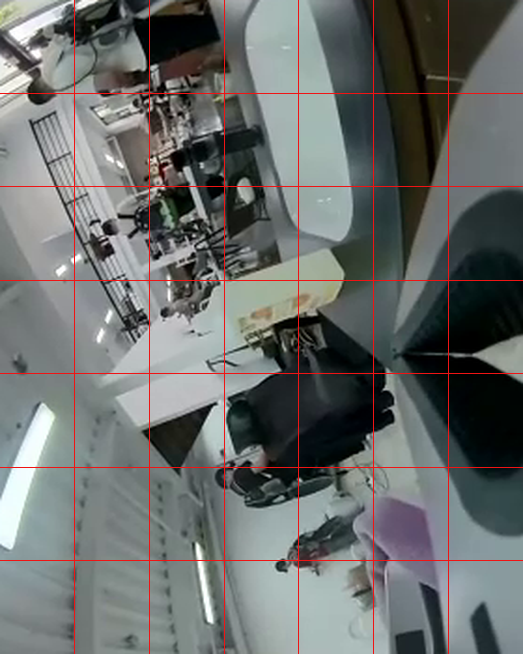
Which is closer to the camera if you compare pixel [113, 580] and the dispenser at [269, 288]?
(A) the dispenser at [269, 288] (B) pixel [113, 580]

A

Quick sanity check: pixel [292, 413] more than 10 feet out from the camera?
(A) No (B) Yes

A

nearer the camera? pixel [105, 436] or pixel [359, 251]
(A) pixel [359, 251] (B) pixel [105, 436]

A

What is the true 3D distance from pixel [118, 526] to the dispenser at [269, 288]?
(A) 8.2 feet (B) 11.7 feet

B

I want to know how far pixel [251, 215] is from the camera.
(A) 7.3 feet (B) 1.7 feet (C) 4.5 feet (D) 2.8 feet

A

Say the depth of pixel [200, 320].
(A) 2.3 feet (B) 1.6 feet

B

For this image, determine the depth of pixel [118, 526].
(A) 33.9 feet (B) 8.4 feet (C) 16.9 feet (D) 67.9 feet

B

